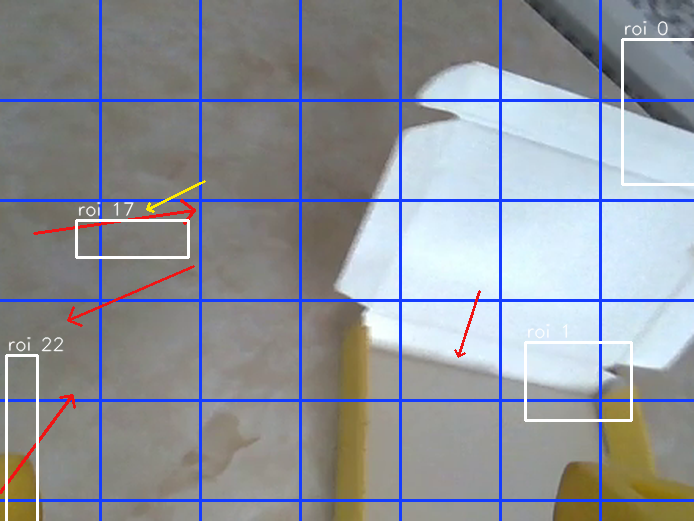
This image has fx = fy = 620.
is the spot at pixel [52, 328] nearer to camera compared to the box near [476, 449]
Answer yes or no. yes
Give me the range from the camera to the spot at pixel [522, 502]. Somewhere near 393 millimeters.
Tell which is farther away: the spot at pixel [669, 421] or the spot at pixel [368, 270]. The spot at pixel [669, 421] is more distant.
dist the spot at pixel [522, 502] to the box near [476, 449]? I get 41 millimeters.
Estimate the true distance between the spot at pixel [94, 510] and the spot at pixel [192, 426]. Around 66 millimeters.
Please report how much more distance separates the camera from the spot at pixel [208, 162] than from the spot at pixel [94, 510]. Looks like 139 millimeters.
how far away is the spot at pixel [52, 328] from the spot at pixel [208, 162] It comes to 164 millimeters.
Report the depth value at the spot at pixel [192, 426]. Estimated at 341 millimeters.
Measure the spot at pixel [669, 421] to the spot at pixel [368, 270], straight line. Around 271 millimeters.
